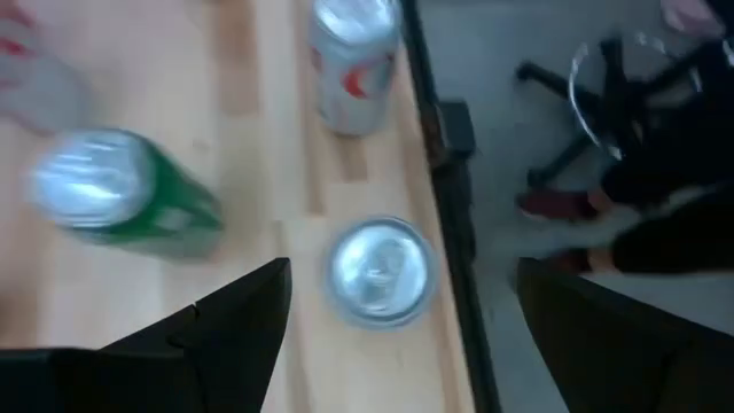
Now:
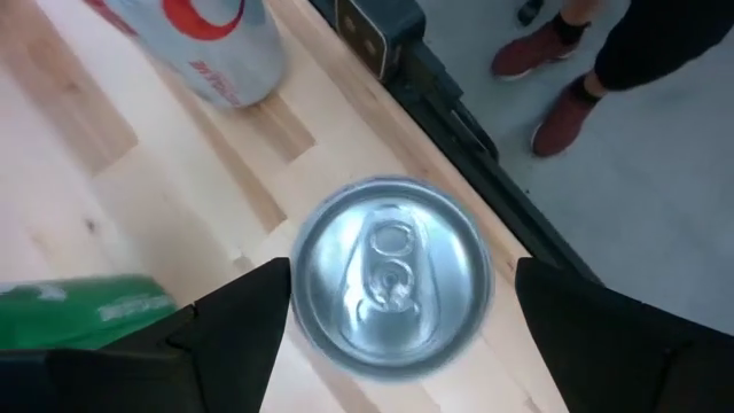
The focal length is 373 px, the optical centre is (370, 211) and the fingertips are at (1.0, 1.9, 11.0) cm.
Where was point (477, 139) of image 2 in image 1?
[468, 239]
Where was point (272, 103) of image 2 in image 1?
[356, 141]
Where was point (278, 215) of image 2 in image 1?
[318, 209]
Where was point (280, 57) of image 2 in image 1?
[378, 120]
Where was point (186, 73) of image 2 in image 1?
[324, 100]
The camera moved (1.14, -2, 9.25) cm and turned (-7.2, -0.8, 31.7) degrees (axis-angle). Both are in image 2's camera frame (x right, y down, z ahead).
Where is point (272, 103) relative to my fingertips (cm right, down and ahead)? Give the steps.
Same point in image 1: (356, 141)
Lens distortion: small
Without the rotation = (356, 141) rotated by (7.2, 0.8, -31.7) degrees = (312, 111)
Parallax in x = 312 - 272 = 40 px
Pixels from centre = 312 - 370 = -58 px
Depth = (focal length · move right - pixels from centre · move ahead) / parallax = (373 · 1.14 - (-58) · 9.25) / 40 = (425.22 - (-536.5)) / 40 = 961.72 / 40 = 24.0 cm
Right of the camera = (x - centre x) · depth / focal length = (272 - 370) · 24.0 / 373 = -6.3 cm
Down from the camera = (y - centre y) · depth / focal length = (103 - 211) · 24.0 / 373 = -6.9 cm
From the fingertips = (right, down, depth) - fingertips = (-6.3, -6.9, 24.0) - (1.0, 1.9, 11.0) = (-7.3, -8.8, 13.0) cm
Between the fingers? no
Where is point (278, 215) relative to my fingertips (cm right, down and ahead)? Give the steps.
Same point in image 1: (318, 209)
Lens distortion: small
Without the rotation = (318, 209) rotated by (7.2, 0.8, -31.7) degrees = (317, 191)
Parallax in x = 317 - 278 = 39 px
Pixels from centre = 317 - 370 = -53 px
Depth = (focal length · move right - pixels from centre · move ahead) / parallax = (373 · 1.14 - (-53) · 9.25) / 39 = (425.22 - (-490.25)) / 39 = 915.47 / 39 = 23.5 cm
Right of the camera = (x - centre x) · depth / focal length = (278 - 370) · 23.5 / 373 = -5.8 cm
Down from the camera = (y - centre y) · depth / focal length = (215 - 211) · 23.5 / 373 = 0.3 cm
From the fingertips = (right, down, depth) - fingertips = (-5.8, 0.3, 23.5) - (1.0, 1.9, 11.0) = (-6.8, -1.6, 12.5) cm
Between the fingers? no
